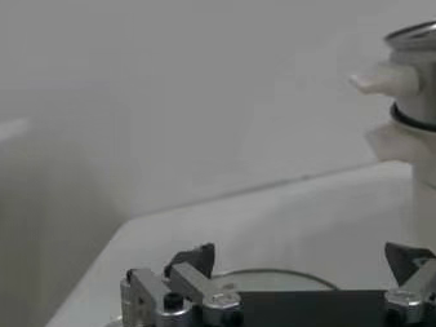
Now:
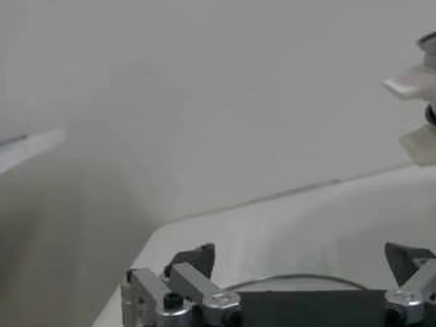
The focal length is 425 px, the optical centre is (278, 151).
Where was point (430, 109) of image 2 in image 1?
[395, 106]
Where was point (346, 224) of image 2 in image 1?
[313, 219]
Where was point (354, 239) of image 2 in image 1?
[320, 235]
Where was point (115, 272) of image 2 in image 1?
[78, 264]
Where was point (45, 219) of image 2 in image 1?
[7, 210]
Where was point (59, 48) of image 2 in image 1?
[24, 33]
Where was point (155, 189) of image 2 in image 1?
[122, 181]
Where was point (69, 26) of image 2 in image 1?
[34, 11]
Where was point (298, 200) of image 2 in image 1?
[268, 196]
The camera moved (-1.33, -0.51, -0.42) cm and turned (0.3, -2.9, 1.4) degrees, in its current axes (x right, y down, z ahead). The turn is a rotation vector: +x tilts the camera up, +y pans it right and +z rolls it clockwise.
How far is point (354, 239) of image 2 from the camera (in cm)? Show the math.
Match in image 1: (320, 235)
Lens distortion: small
Without the rotation = (320, 235) rotated by (-0.3, 2.9, -1.4) degrees = (344, 237)
Shift in x = 344 − 354 = -10 px
Pixels from centre = 344 − 278 = 66 px
Depth = (focal length × move right − pixels from centre × move ahead) / shift = (425 × (-1.33) − 66 × (-0.42)) / (-10) = (-565.25 − (-27.72)) / (-10) = -537.53 / (-10) = 53.8 cm
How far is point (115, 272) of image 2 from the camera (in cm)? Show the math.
Match in image 1: (78, 264)
Lens distortion: small
Without the rotation = (78, 264) rotated by (-0.3, 2.9, -1.4) degrees = (106, 268)
Shift in x = 106 − 115 = -9 px, too small to triangulate
Depth ≈ 77.4 cm
